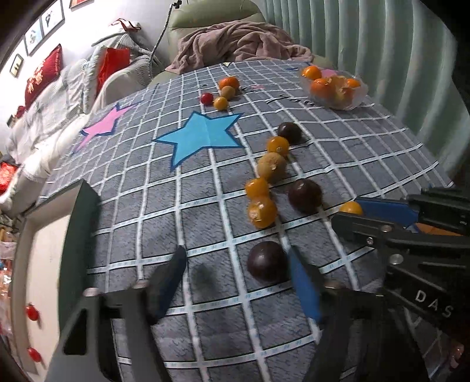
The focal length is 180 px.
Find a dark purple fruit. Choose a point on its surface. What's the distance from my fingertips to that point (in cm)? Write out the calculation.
Where the fingertips would meet: at (236, 248), depth ≈ 13.1 cm
Dark purple fruit: at (266, 261), depth ≈ 10.3 cm
Forward = object depth - fingertip depth = 10.3 - 13.1 = -2.8 cm
Right of the fingertips ≈ 1.8 cm
Down from the fingertips ≈ 0.1 cm
Distance = √(forward² + right² + down²) = √((-2.8)² + 1.8² + 0.1²) = 3.3 cm
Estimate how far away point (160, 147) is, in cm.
21.8
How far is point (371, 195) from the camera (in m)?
0.139
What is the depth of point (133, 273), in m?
0.123
